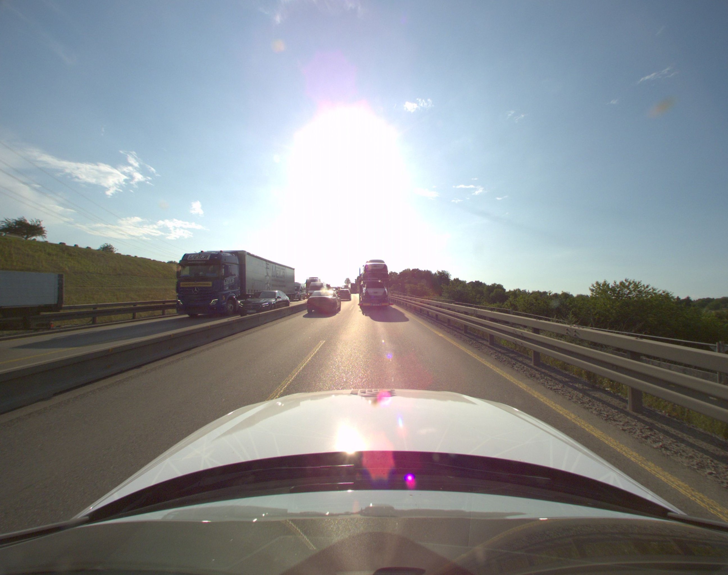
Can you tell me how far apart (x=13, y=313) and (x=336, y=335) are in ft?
27.0

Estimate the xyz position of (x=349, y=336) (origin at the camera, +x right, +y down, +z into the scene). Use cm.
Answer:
(-64, 161, 886)

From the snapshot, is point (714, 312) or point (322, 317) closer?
point (322, 317)

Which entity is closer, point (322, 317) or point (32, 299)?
point (32, 299)

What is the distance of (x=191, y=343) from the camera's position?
7190 millimetres

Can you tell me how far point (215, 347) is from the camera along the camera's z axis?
7277mm

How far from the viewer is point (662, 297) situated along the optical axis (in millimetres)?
33612

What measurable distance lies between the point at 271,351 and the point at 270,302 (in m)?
9.71

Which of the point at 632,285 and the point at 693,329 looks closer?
the point at 693,329

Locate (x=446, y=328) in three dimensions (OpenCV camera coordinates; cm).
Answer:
(299, 161, 1045)

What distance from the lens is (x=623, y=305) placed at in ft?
105

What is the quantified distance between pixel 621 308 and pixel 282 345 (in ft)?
125

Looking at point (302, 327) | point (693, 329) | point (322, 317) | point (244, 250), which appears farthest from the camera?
point (693, 329)

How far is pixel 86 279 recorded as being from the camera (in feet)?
257

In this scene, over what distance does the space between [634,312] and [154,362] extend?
41906mm

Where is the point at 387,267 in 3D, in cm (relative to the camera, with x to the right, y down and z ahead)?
(160, -163, 2394)

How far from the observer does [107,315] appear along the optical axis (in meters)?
12.1

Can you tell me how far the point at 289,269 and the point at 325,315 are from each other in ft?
49.2

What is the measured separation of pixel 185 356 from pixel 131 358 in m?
1.00

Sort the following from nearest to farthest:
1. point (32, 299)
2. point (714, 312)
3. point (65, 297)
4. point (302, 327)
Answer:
point (32, 299) < point (65, 297) < point (302, 327) < point (714, 312)

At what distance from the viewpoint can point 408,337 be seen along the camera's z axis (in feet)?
28.3

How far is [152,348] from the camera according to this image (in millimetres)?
5870

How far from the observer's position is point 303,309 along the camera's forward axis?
19.6 m
